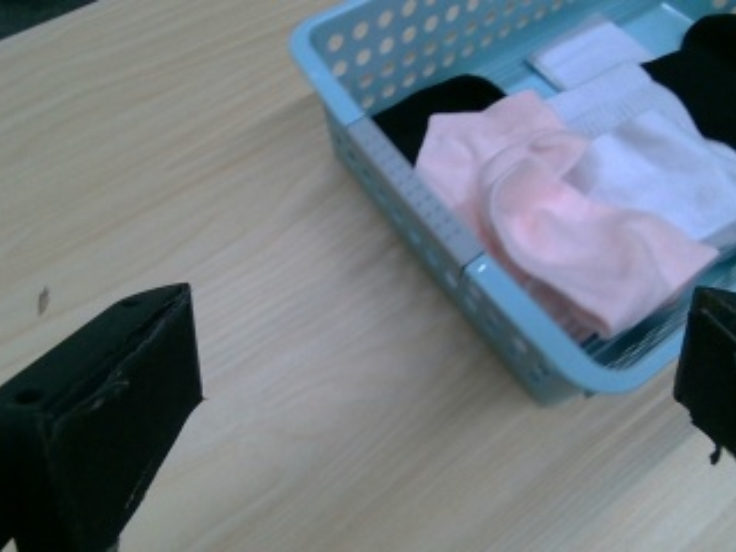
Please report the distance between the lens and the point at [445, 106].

approximately 30.2 centimeters

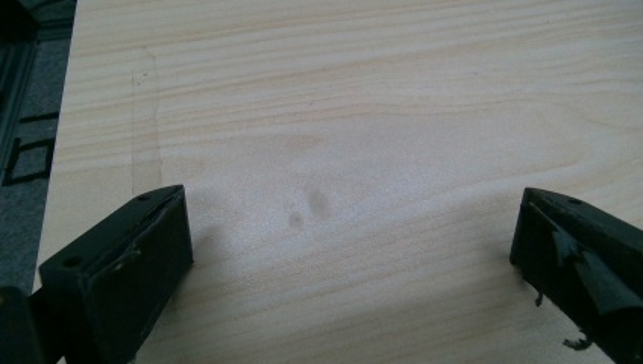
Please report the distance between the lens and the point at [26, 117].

approximately 90.3 centimeters

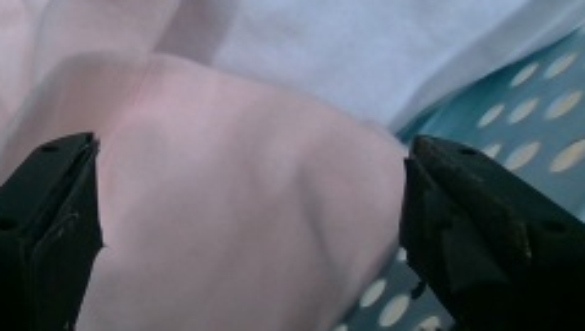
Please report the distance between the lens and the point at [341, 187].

approximately 13.1 centimeters

